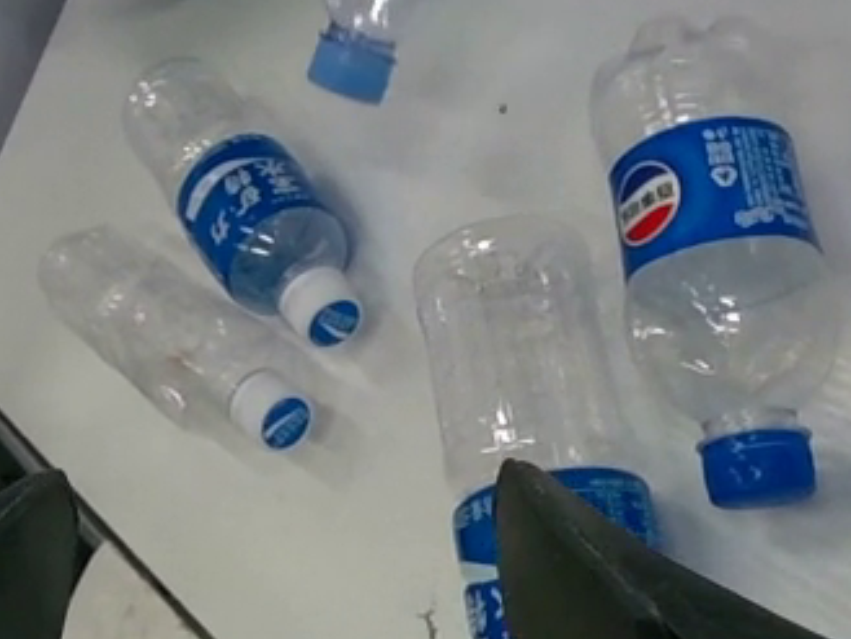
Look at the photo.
Input: Sliding the labelled bottle located at <203, 360> away from the blue cap located at <756, 469>? Push it right or left, as the camera sees it?
Output: left
Input: Camera's-eye view: which sideways move, left or right, would risk hitting the labelled bottle located at <203, 360>?
Output: left
Input: Were the blue cap located at <756, 469> exchanged with an item placed at the very middle of the picture, in which direction, right or left, would the item be carried?
Output: right
Input: In the OpenGL convention, where the camera looks down the negative z axis, which object has the more negative z value, the blue cap located at <756, 469> or the labelled bottle located at <203, 360>?
Output: the labelled bottle
Input: Sweeping a ruler's edge top-to-bottom across the picture, which object does it meet first, the labelled bottle located at <203, 360> or the blue cap located at <756, 469>?
Output: the labelled bottle
Input: In a camera coordinate system whose z axis points into the scene, would the blue cap located at <756, 469> sit at a lower z than the labelled bottle located at <203, 360>?
Output: yes
